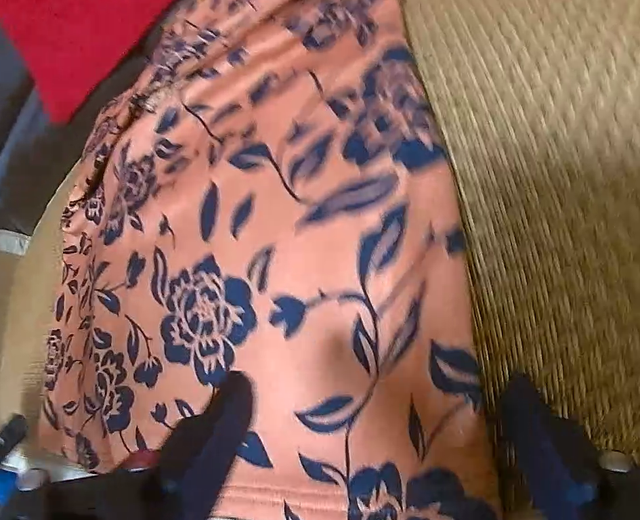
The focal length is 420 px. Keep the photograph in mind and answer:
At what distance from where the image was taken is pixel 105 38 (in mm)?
517

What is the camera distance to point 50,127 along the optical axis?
65.1 cm

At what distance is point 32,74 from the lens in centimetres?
56.9

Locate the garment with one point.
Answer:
[265,247]

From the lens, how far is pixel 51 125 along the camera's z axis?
648mm

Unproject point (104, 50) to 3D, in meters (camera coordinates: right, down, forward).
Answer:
(-0.349, -0.322, 0.532)

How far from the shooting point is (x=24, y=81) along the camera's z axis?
589 mm

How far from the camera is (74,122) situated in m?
0.64

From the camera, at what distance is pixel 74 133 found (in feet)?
2.17

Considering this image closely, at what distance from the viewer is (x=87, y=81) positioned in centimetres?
57.2
